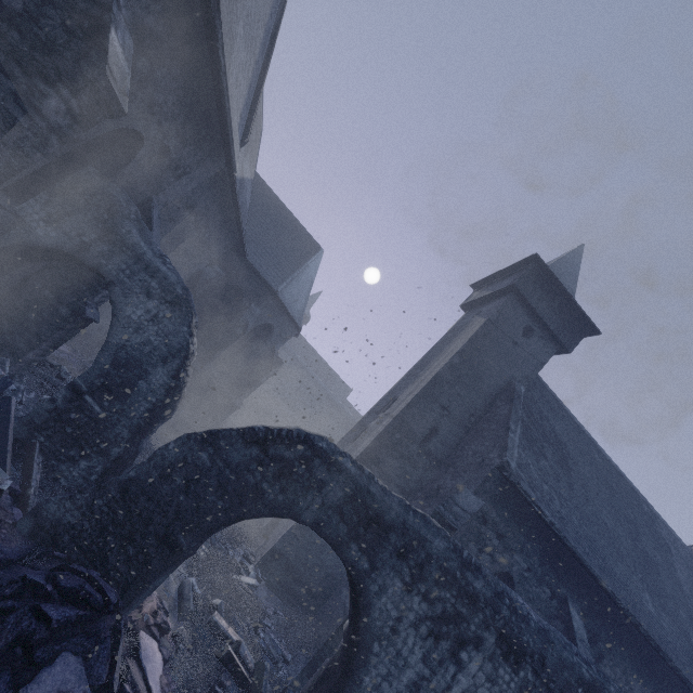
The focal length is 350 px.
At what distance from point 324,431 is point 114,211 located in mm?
29471

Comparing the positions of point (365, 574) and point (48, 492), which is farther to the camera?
point (48, 492)

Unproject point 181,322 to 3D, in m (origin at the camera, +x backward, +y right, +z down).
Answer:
(-6.62, -3.16, -0.47)

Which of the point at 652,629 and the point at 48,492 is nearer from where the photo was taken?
the point at 48,492

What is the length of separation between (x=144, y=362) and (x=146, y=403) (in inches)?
29.6

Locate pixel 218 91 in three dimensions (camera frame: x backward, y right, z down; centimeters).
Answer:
(-700, -259, -515)

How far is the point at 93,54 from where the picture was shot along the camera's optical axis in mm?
4250

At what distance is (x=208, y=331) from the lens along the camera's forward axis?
16.9m

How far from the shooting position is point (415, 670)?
16.9 feet

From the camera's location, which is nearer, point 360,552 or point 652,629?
point 360,552

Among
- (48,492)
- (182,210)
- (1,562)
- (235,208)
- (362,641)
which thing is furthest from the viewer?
(235,208)

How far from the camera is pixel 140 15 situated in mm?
5109

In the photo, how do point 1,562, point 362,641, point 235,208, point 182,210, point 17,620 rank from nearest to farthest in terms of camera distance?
1. point 17,620
2. point 1,562
3. point 362,641
4. point 182,210
5. point 235,208

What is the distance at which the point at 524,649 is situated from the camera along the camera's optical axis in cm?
547

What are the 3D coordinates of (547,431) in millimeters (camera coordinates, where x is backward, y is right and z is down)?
(-13391, 7762, 3285)

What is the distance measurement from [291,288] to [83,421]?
13740 millimetres

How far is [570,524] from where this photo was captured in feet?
35.6

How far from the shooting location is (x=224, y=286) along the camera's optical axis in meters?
17.3

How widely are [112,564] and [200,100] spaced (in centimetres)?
843

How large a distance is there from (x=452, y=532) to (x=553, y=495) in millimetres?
4873

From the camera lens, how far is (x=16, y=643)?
10.6 ft

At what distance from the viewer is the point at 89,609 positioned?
410cm

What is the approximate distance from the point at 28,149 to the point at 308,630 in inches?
488
